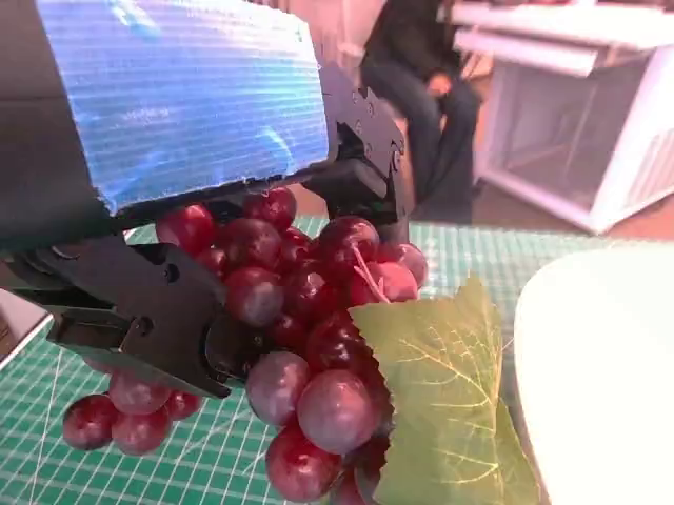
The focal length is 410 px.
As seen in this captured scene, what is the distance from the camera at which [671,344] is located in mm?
246

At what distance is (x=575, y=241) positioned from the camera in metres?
0.355

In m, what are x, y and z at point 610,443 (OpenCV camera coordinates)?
(0.138, 0.095, 0.206)

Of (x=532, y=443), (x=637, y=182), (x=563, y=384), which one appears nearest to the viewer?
(x=532, y=443)

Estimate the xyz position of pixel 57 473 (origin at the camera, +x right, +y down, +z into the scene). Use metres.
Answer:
(-0.136, 0.107, 0.200)

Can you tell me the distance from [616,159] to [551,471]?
5.712 feet

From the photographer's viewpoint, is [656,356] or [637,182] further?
[637,182]

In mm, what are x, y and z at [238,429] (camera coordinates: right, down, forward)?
(-51, 91, 215)

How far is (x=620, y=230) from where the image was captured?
171.2 centimetres

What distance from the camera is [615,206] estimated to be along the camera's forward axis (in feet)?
5.340

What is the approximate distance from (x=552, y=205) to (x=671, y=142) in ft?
1.529

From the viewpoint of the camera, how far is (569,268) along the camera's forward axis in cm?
23.6

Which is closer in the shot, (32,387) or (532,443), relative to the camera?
(532,443)

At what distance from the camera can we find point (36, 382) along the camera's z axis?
24.4 cm

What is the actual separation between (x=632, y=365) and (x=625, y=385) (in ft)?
0.056

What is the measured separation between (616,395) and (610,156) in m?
1.652

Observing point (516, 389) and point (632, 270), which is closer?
point (516, 389)

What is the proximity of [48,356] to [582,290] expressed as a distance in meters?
0.331

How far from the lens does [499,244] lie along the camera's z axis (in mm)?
351

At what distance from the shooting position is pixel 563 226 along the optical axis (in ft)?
5.944

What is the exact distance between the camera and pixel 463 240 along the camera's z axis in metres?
0.357

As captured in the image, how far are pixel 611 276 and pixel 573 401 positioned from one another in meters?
0.078

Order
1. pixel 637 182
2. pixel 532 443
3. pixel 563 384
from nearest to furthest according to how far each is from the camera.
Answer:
pixel 532 443 → pixel 563 384 → pixel 637 182
